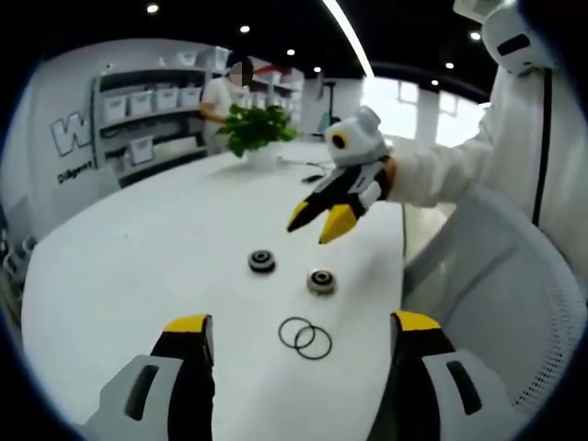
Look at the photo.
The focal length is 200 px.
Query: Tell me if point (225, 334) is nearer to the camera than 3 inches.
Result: no
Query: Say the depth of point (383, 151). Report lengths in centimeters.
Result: roughly 24.2 centimeters
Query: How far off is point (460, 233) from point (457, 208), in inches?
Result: roughly 1.8 inches
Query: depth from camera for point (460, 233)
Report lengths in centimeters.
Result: roughly 20.7 centimeters
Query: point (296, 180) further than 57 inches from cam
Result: no
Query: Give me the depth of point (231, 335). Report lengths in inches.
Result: roughly 7.8 inches
